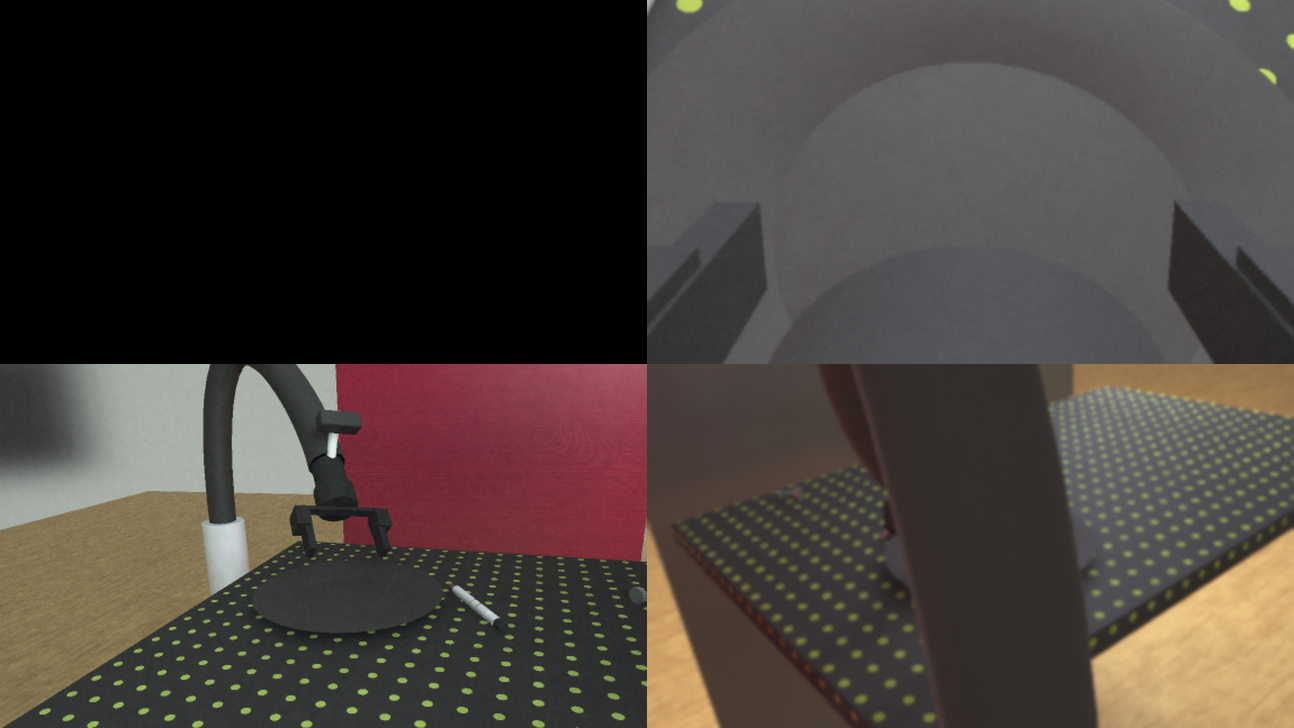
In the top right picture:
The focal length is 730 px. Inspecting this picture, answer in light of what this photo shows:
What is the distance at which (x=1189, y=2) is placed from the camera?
12.14 inches

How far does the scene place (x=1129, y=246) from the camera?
0.779 ft

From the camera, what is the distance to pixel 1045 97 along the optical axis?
0.866 feet

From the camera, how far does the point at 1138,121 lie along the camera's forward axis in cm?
26.4

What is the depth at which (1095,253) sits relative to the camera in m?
0.234

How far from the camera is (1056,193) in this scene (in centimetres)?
24.3

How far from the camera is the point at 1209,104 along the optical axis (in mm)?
265

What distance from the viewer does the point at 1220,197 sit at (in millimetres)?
250

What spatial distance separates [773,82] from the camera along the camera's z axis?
0.241 meters
